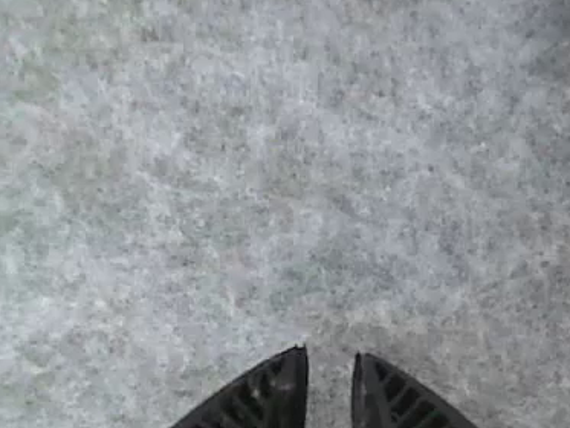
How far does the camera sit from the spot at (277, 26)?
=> 14.8 cm
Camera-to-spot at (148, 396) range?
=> 13.7 cm
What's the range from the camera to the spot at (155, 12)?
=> 15.0 cm
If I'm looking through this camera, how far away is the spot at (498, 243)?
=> 13.8 cm
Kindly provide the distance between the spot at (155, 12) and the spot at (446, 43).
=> 6.1 cm
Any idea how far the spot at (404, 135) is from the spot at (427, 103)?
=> 0.9 cm
